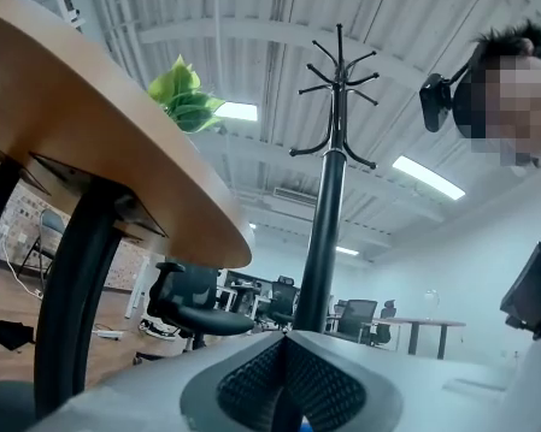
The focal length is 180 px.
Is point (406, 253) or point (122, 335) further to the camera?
point (406, 253)

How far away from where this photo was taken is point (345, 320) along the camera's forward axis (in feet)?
7.308

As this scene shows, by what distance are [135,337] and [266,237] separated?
170.39 inches

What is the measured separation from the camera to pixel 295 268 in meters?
5.080

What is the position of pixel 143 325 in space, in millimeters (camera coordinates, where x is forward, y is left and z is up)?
(1547, 1408, -1144)

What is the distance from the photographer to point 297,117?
242.5 cm

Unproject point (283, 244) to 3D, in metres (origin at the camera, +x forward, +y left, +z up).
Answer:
(5.332, -0.394, -0.860)

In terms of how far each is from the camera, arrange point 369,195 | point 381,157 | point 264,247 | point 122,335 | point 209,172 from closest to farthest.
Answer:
1. point 209,172
2. point 122,335
3. point 381,157
4. point 369,195
5. point 264,247

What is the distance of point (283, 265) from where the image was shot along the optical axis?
16.797 feet

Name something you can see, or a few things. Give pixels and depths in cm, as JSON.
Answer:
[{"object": "pole", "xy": [327, 226], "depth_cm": 31.0}]

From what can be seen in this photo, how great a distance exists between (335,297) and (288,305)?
2407 mm

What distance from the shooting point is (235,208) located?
22.0 centimetres

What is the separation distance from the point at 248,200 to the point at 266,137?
1.586 meters

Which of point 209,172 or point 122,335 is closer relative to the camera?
point 209,172

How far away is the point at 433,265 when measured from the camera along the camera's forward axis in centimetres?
266.7

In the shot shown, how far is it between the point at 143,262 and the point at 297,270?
158.87 inches

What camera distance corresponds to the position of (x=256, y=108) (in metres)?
1.821

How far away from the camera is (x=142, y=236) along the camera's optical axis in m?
0.470
